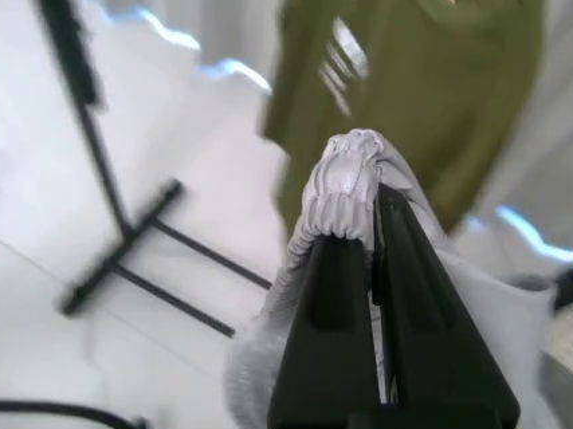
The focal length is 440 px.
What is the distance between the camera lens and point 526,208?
3.848 feet

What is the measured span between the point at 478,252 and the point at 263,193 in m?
0.63

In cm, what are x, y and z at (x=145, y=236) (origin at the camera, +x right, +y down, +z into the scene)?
(-33.8, 5.3, 108.6)

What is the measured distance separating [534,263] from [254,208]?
830 mm

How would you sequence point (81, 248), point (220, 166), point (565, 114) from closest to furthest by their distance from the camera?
point (565, 114) < point (81, 248) < point (220, 166)

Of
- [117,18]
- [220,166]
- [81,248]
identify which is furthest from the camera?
[117,18]

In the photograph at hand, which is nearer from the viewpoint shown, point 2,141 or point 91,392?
point 91,392

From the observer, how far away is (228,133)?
4.255 ft

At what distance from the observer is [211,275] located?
1060mm

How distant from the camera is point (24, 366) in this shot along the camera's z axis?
0.91 meters

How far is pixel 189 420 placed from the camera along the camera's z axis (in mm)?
894

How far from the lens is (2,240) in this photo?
40.80 inches

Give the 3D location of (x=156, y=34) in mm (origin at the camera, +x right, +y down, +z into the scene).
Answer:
(-429, -600, 1470)

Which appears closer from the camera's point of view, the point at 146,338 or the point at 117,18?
the point at 146,338

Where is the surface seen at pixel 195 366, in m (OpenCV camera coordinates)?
(-0.192, 0.324, 0.948)

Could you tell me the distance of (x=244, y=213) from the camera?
1161 millimetres

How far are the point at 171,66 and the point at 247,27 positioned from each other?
0.28 metres

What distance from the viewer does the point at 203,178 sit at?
120.0cm

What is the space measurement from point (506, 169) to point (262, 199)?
653mm

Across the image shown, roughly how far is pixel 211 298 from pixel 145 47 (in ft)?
2.88

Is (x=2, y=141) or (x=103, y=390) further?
(x=2, y=141)

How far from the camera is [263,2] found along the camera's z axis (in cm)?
119.7

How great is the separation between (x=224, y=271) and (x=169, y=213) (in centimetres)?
21.0
